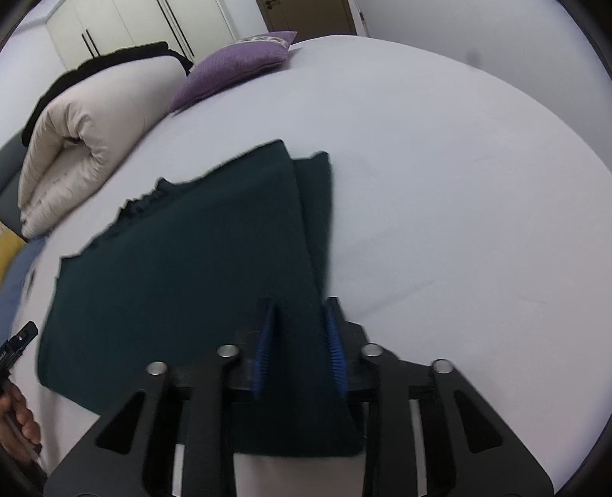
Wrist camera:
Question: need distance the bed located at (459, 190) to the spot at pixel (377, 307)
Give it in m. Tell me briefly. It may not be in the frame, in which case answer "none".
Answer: Straight line: 0.12 m.

